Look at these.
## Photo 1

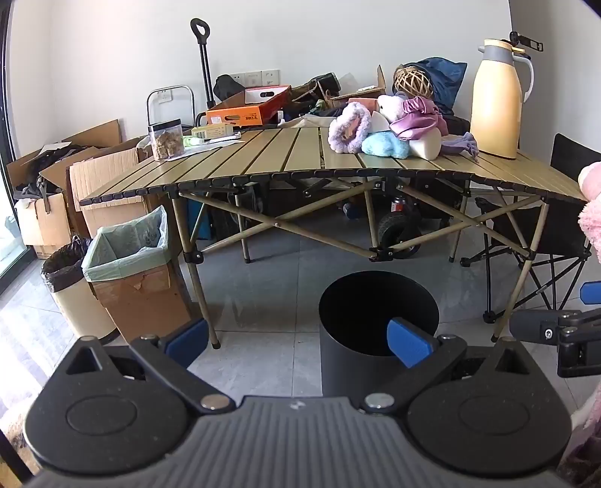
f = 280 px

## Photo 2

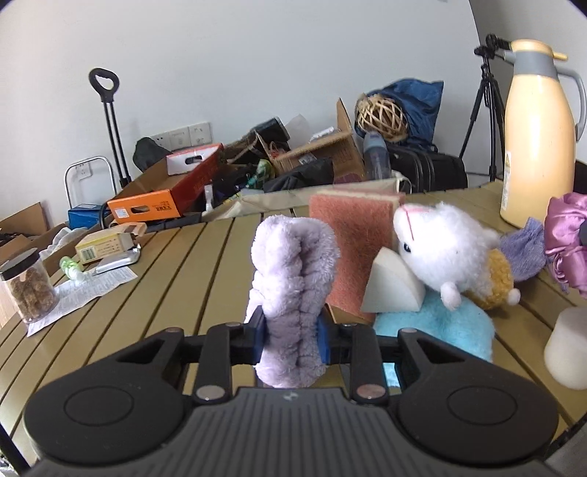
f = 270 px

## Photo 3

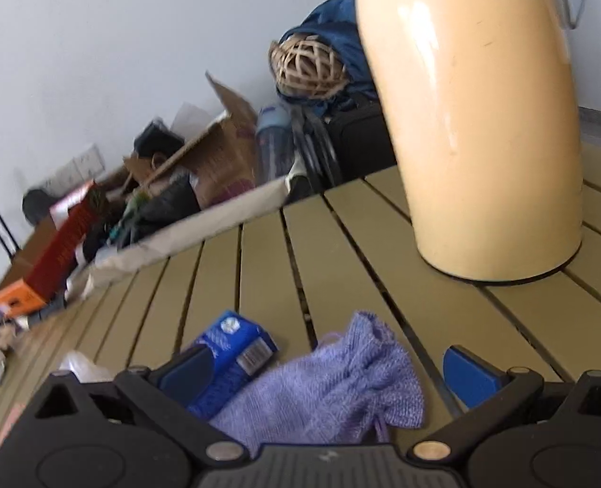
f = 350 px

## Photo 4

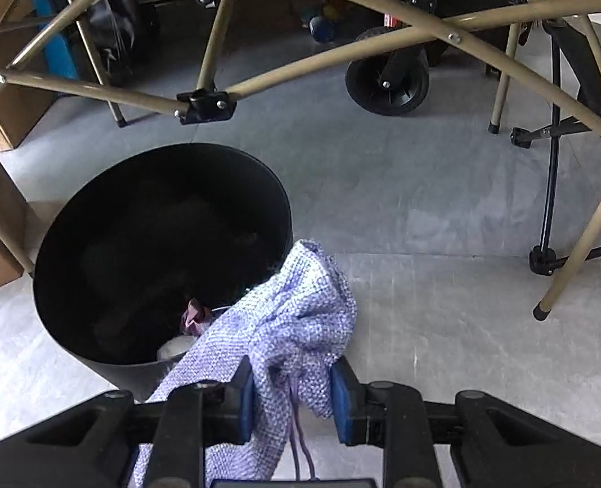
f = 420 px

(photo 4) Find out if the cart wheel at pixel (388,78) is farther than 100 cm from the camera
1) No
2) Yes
1
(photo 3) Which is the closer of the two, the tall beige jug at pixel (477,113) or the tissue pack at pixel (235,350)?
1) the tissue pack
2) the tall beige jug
2
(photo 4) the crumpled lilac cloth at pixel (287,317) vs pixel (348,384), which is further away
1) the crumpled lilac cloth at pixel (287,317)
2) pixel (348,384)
1
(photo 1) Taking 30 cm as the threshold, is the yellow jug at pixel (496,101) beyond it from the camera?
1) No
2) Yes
2
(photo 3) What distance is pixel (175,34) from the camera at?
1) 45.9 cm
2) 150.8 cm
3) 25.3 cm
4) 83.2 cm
4
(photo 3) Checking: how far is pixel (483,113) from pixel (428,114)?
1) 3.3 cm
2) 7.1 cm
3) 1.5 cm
1
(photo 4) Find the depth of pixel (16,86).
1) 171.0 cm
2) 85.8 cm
2
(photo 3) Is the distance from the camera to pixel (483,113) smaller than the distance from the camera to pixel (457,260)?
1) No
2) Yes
2
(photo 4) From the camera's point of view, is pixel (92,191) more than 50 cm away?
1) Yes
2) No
2
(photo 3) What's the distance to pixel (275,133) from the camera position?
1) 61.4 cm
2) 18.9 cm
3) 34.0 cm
1
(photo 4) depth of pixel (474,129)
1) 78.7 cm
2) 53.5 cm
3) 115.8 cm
1
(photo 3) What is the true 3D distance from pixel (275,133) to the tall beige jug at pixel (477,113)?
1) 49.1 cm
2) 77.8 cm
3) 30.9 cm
1
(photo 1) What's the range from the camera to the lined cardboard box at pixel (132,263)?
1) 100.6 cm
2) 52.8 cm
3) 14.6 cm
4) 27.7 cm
2
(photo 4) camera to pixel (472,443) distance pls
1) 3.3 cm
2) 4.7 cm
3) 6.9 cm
3
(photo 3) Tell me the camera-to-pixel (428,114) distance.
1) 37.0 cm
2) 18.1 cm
2
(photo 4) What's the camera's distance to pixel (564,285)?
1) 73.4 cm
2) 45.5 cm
2
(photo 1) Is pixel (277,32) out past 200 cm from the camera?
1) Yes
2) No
2
